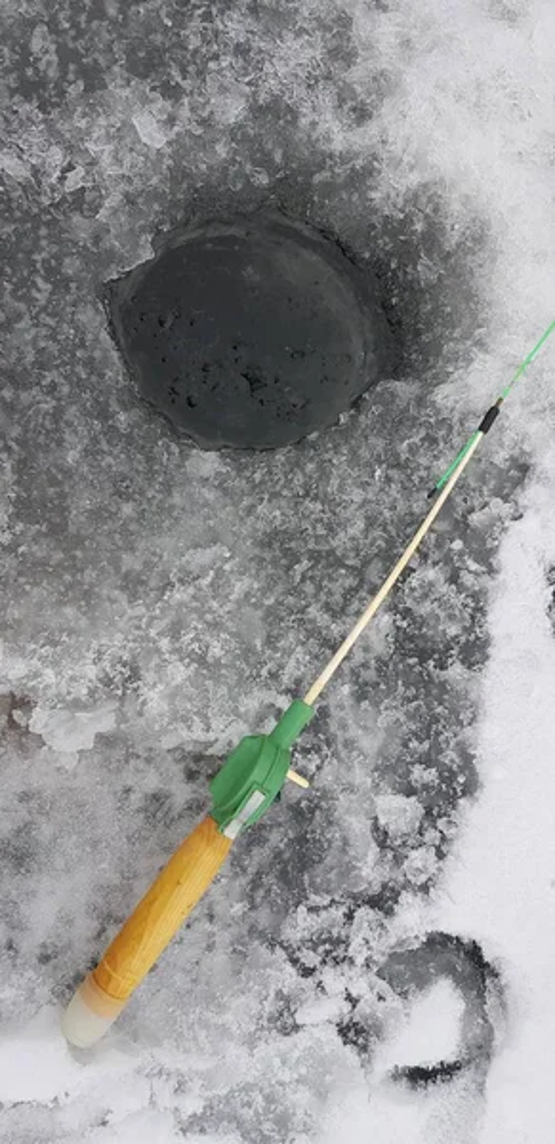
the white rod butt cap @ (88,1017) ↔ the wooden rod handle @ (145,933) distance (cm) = 5.5
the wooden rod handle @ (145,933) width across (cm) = 2.2
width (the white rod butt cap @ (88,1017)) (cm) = 2.2
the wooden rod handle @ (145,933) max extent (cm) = 12.0
